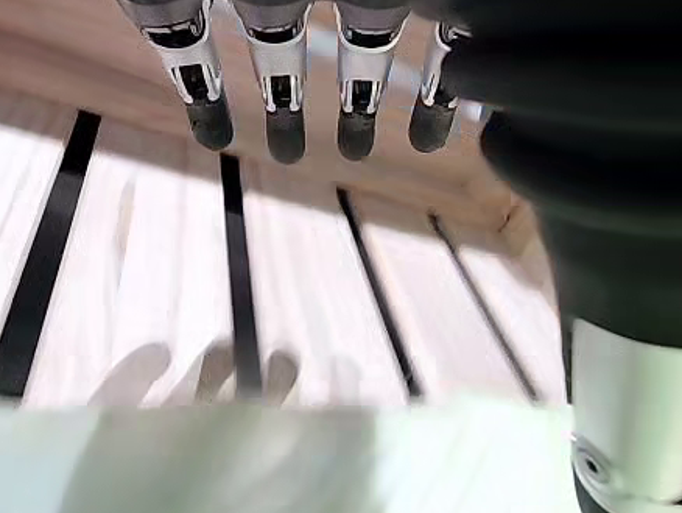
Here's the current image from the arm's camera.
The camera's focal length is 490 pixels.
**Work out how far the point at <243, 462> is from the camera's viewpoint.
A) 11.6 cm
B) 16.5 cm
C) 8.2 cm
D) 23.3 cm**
B

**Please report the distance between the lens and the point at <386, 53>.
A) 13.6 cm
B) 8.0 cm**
A

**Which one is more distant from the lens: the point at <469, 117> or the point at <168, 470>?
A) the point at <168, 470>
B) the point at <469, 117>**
B

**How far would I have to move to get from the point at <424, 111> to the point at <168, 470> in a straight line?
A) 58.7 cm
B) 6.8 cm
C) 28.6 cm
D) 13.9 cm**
D

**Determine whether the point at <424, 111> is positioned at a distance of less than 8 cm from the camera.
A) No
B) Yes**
A

